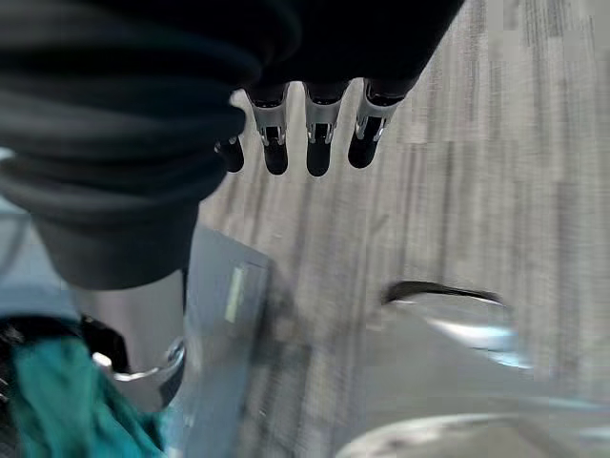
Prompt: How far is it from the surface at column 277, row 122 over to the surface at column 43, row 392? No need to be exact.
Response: I get 0.32 m.

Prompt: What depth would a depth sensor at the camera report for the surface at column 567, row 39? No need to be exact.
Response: The surface at column 567, row 39 sits about 0.61 m away.

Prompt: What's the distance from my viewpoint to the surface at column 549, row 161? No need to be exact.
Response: Roughly 0.56 m.

